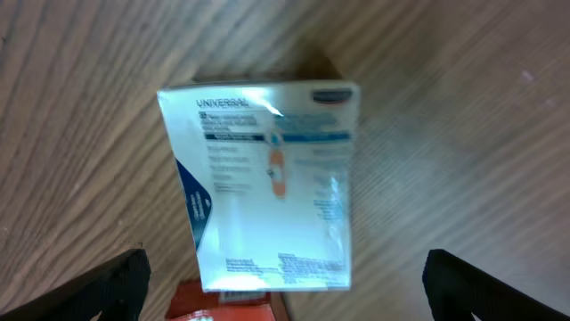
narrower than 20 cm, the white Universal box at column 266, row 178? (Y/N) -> Y
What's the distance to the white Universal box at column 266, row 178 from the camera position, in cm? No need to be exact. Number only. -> 13
